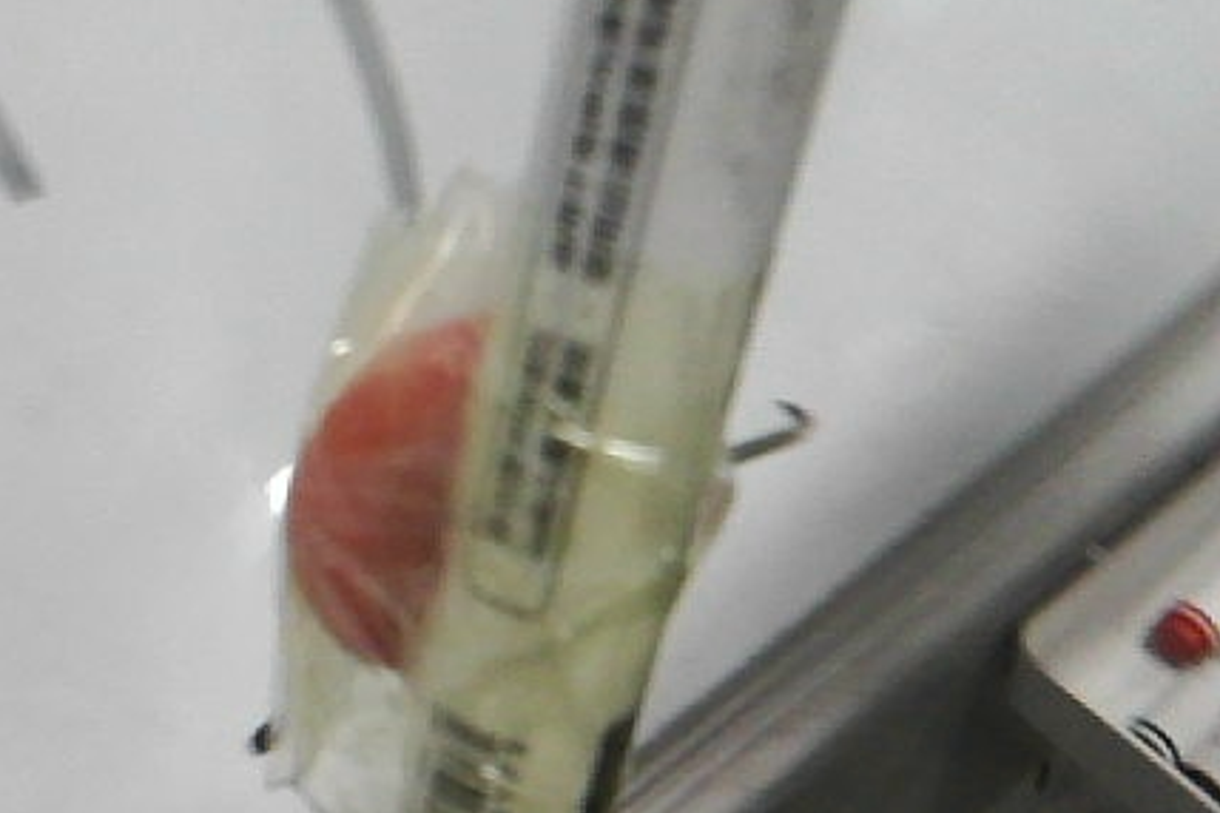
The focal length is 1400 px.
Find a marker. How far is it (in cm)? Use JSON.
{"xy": [686, 89], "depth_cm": 7.5}
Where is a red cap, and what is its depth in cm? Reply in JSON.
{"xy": [1184, 638], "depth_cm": 37.9}
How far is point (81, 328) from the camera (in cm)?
17.8
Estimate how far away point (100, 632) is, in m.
0.180
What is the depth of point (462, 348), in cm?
9.3
